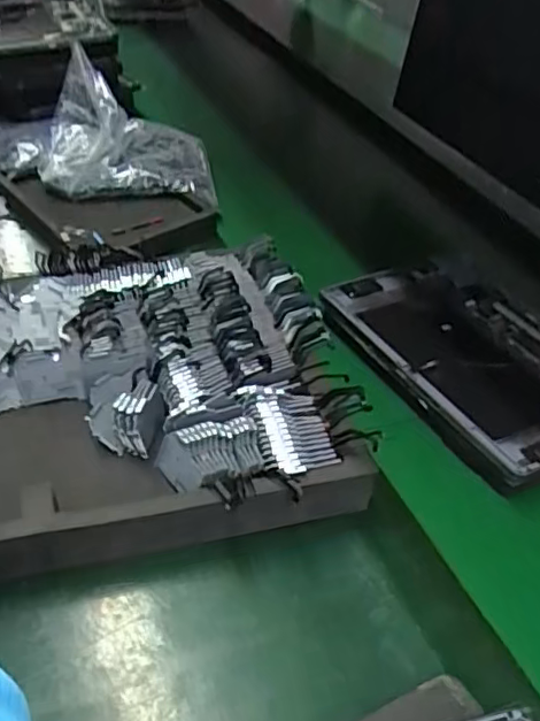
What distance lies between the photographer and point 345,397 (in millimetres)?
455

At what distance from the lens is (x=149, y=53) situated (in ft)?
3.584

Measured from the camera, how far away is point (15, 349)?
486 mm

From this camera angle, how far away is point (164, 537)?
39.8 centimetres

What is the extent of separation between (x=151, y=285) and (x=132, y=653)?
311mm

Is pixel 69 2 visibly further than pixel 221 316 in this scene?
Yes

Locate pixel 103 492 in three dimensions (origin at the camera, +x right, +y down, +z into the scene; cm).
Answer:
(-10.9, 8.7, 41.1)

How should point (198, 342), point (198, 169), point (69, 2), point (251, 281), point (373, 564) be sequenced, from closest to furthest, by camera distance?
point (373, 564), point (198, 342), point (251, 281), point (198, 169), point (69, 2)

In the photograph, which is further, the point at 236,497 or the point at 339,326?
the point at 339,326

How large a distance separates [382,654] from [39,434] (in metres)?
0.284

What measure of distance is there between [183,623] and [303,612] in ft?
0.242

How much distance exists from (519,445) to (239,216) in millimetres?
631

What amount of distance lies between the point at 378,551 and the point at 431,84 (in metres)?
0.654

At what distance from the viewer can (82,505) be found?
1.284 feet

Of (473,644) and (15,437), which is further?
(15,437)

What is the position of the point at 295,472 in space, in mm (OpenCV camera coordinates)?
(16, 72, 410)

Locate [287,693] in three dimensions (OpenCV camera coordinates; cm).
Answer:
(1.0, 18.4, 33.5)

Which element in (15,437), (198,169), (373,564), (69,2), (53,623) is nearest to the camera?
(53,623)

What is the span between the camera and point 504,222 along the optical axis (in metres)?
0.814

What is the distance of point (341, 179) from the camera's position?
990 millimetres

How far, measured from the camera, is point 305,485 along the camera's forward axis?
1.341ft

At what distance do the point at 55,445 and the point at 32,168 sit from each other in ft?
1.449

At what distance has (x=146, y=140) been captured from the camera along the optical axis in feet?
2.755
